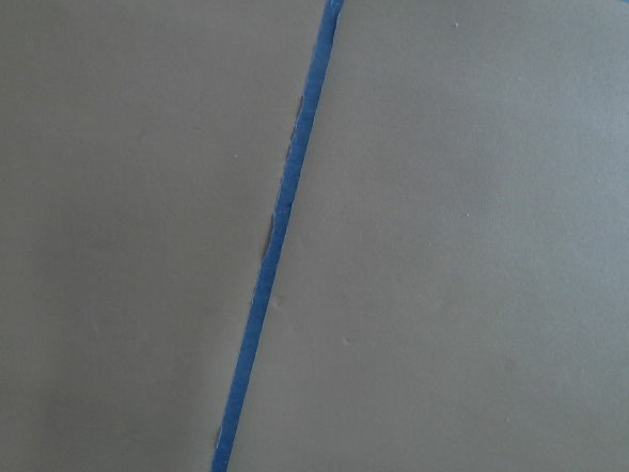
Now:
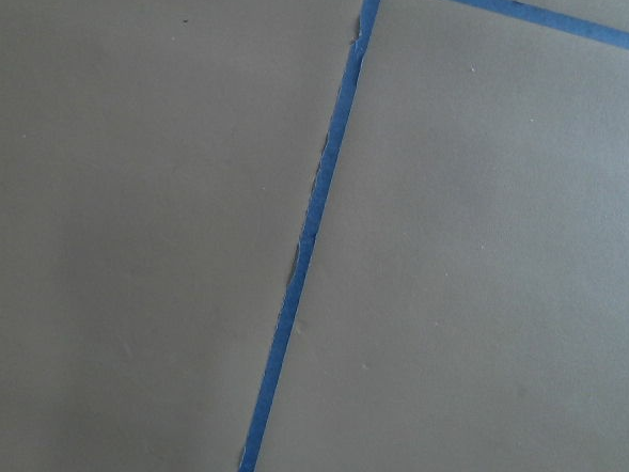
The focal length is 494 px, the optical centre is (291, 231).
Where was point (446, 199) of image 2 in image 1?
[430, 164]
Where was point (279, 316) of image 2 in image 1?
[254, 291]
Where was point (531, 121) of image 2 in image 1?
[519, 79]
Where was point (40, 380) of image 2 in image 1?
[5, 361]
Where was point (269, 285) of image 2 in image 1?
[243, 258]
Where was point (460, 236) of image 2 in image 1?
[445, 203]
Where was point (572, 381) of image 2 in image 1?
[563, 354]
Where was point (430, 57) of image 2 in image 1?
[411, 11]
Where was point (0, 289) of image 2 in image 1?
out of view
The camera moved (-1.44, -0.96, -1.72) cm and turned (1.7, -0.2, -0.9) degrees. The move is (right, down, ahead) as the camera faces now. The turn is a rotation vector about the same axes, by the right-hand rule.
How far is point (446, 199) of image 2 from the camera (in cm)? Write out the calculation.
In image 1: (430, 164)
Lens distortion: small
Corrected for the turn = (430, 164) rotated by (-1.7, 0.2, 0.9) degrees = (432, 181)
Parallax in y = 181 − 199 = -18 px
Pixels from centre = 181 − 231 = -50 px
Depth = (focal length × move down − pixels from centre × move ahead) / parallax = (494 × (-0.96) − (-50) × (-1.72)) / (-18) = (-474.24 − 86) / (-18) = -560.24 / (-18) = 31.1 cm
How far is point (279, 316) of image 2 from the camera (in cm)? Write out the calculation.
In image 1: (254, 291)
Lens distortion: small
Corrected for the turn = (254, 291) rotated by (-1.7, 0.2, 0.9) degrees = (255, 305)
Parallax in x = 255 − 279 = -24 px
Pixels from centre = 255 − 291 = -36 px
Depth = (focal length × move right − pixels from centre × move ahead) / parallax = (494 × (-1.44) − (-36) × (-1.72)) / (-24) = (-711.36 − 61.92) / (-24) = -773.28 / (-24) = 32.2 cm
